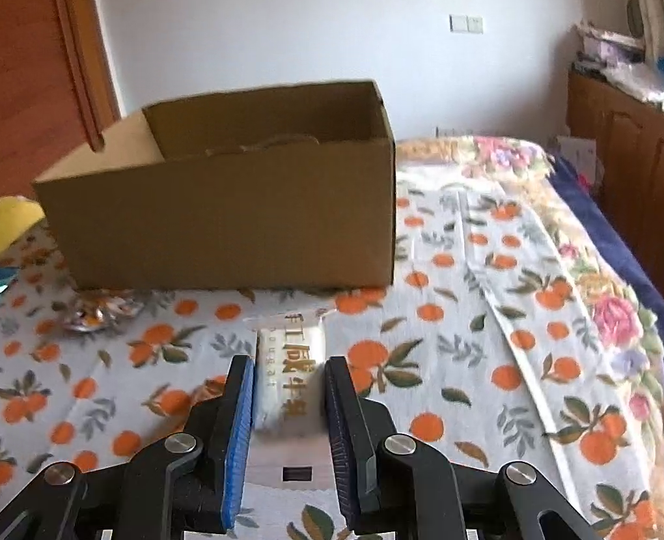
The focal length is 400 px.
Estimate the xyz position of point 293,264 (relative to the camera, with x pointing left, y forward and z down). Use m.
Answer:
(0.030, 0.310, -0.004)

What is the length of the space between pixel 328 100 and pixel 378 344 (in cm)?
30.3

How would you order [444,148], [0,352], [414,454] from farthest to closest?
[444,148] → [0,352] → [414,454]

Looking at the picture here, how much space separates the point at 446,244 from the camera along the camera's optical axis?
0.36 meters

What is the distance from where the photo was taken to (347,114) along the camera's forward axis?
0.45 m

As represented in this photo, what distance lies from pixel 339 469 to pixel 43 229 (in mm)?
567

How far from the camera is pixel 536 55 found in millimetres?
1660

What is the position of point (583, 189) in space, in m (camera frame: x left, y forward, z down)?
(-0.766, 1.021, -0.235)

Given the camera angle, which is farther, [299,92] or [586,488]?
[299,92]

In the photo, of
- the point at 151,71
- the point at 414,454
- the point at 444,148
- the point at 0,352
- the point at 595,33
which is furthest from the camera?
the point at 151,71

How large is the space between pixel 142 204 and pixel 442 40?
6.286 ft

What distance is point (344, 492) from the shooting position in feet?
0.25

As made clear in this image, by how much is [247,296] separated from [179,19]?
203.3 centimetres

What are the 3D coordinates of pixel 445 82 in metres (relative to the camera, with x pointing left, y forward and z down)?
(-0.597, 1.824, -0.940)

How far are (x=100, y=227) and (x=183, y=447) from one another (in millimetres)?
282

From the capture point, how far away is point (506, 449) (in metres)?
0.20

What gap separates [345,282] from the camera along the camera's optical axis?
1.045 feet

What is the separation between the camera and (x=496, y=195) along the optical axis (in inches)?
17.27

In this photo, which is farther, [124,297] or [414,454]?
[124,297]

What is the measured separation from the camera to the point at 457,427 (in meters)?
0.21

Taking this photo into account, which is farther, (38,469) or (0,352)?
(0,352)

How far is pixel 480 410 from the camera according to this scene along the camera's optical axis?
22.3 cm

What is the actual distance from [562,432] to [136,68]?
7.839 feet
